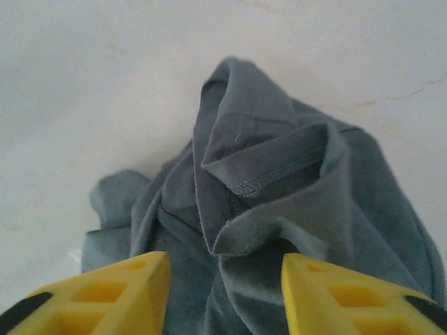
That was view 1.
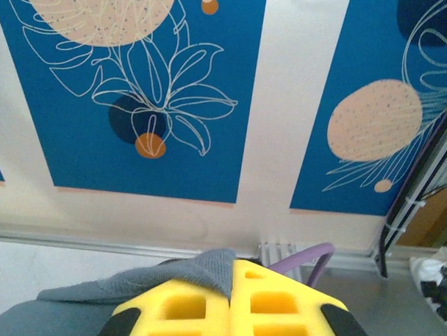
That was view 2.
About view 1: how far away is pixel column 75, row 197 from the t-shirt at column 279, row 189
19.8 cm.

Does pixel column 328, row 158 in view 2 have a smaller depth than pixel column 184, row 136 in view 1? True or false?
False.

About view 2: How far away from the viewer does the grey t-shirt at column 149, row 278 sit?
8.6 cm.

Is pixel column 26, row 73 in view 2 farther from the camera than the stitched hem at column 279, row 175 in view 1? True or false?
True.

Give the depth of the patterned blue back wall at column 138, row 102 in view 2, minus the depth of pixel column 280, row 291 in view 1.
41.4 cm.

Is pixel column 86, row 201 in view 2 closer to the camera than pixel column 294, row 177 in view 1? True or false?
False.

